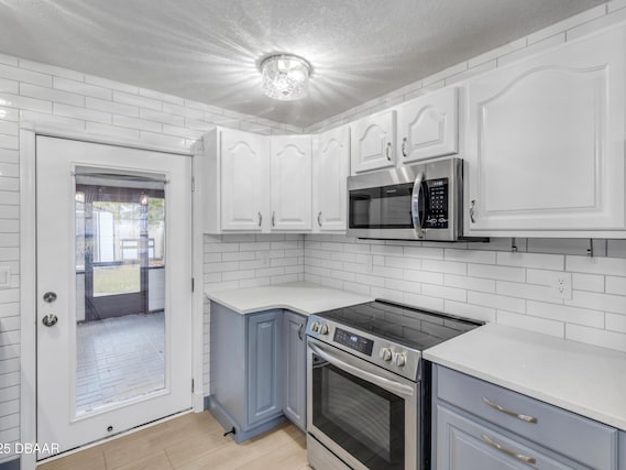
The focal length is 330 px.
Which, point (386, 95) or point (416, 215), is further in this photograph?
point (386, 95)

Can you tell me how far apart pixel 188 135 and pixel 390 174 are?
5.39 ft

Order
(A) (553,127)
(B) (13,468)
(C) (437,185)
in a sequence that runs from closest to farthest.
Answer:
(A) (553,127), (C) (437,185), (B) (13,468)

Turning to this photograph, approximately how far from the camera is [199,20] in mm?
1620

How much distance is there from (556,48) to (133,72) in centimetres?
233

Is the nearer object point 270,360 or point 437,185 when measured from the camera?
point 437,185

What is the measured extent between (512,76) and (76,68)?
2.52m

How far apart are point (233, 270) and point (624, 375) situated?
2477mm

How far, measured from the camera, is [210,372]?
2.73 metres

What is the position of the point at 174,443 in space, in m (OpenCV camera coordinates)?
(-0.94, 1.42, 2.30)

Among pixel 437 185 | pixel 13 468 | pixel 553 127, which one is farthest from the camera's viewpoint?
pixel 13 468

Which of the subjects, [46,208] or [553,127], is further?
[46,208]

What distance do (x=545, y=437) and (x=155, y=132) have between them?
9.16 ft

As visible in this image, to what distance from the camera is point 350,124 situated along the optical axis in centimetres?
229

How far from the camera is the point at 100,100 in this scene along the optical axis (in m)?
2.27

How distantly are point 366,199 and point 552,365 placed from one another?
1265 mm

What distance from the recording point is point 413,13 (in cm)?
155

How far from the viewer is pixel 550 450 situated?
1096mm

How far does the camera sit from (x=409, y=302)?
2.32 m

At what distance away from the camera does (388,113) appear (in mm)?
2003

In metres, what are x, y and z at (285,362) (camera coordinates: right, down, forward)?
(-0.19, 0.91, 2.36)

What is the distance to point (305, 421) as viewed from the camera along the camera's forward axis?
7.18 ft

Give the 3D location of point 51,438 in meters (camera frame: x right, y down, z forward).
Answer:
(-1.66, 1.29, 2.15)
